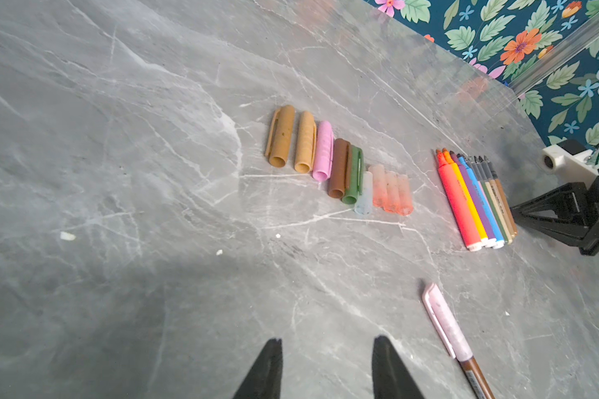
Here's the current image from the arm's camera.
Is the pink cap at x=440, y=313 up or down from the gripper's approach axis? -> Move down.
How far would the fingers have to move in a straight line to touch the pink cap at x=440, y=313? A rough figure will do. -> 167 millimeters away.
